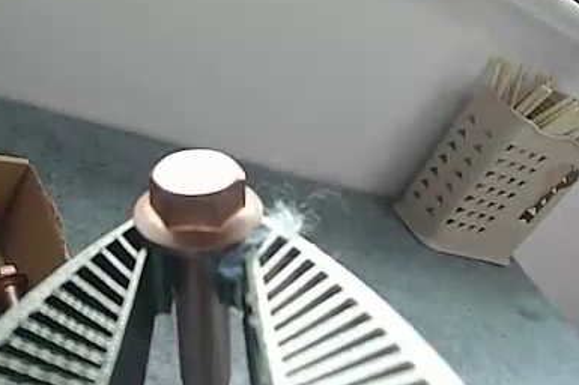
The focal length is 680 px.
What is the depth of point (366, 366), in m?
0.087
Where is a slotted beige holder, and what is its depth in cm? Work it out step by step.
Pixel: (500, 170)
Edges: (444, 252), (536, 127)
Span in pixels = √((536 - 444)² + (252 - 127)²) = 155 px
Real span ≈ 15.1 cm
Distance = focal length · real span / span in pixels = 680 · 15.1 / 155 = 66.2 cm
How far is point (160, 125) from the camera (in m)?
0.560
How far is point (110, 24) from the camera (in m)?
0.494
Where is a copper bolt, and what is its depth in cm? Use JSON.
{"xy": [199, 340], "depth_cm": 12.5}
